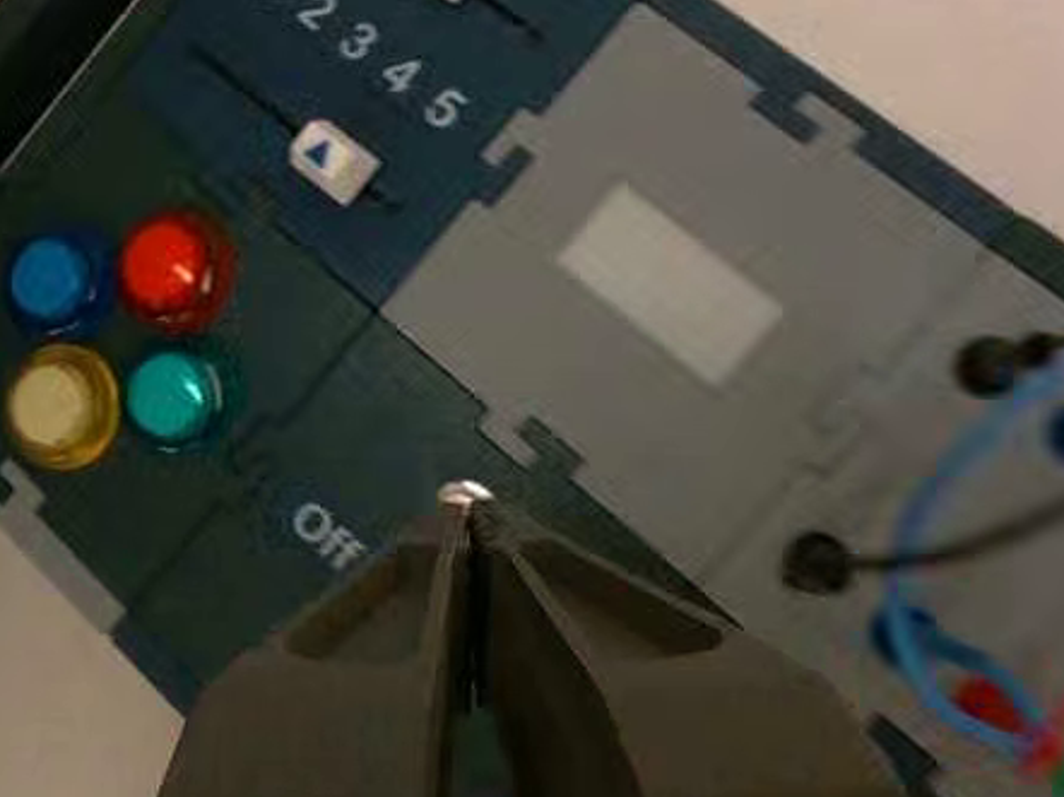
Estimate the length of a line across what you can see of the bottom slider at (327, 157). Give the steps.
Physical size ≈ 2.0 cm
Opposite edges: (299, 135), (365, 187)
Size in pixels = sqrt((365 - 299)^2 + (187 - 135)^2) = 84 px
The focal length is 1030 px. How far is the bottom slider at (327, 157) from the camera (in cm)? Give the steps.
Depth = focal length * physical size / size in pixels = 1030 * 2.0 / 84 = 24.5 cm
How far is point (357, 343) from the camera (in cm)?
25.2
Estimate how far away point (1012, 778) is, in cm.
20.9
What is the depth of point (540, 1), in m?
0.250
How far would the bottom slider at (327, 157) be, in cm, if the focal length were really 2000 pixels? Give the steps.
Depth = focal length * physical size / size in pixels = 2000 * 2.0 / 84 = 47.6 cm
